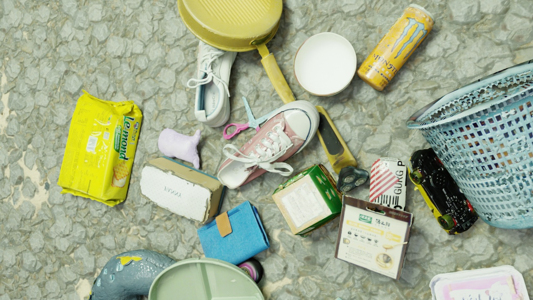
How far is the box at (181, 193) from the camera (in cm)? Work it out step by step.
Opposite edges: (141, 172), (220, 205)
Actual size parallel to the image plane ≈ 17.6 cm
Size in pixels = √((220 − 141)² + (205 − 172)²) = 86 px
Focal length ≈ 380 px
Depth = focal length × actual size / size in pixels = 380 × 17.6 / 86 = 77.8 cm
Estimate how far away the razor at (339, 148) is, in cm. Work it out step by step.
Opposite edges: (319, 105), (351, 189)
Actual size parallel to the image plane ≈ 16.4 cm
Size in pixels = √((351 − 319)² + (189 − 105)²) = 90 px
Depth = focal length × actual size / size in pixels = 380 × 16.4 / 90 = 69.2 cm
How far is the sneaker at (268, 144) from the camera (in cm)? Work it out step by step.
Opposite edges: (221, 183), (319, 114)
Actual size parallel to the image plane ≈ 21.9 cm
Size in pixels = √((319 − 221)² + (183 − 114)²) = 120 px
Depth = focal length × actual size / size in pixels = 380 × 21.9 / 120 = 69.3 cm
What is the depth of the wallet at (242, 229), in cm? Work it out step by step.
Opposite edges: (203, 253), (261, 221)
Actual size parallel to the image plane ≈ 13.1 cm
Size in pixels = √((261 − 203)² + (253 − 221)²) = 66 px
Depth = focal length × actual size / size in pixels = 380 × 13.1 / 66 = 75.4 cm
